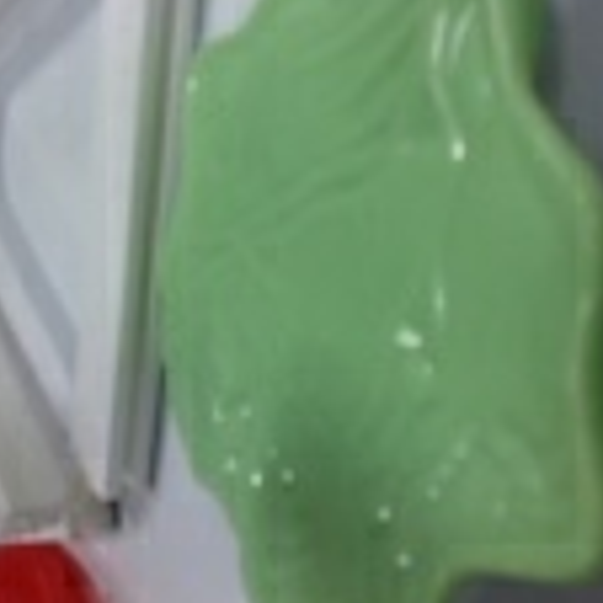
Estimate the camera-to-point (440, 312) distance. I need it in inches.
2.4
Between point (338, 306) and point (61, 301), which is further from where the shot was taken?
point (61, 301)
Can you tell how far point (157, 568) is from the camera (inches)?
4.8
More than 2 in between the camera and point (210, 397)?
yes
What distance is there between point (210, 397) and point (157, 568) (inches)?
1.6
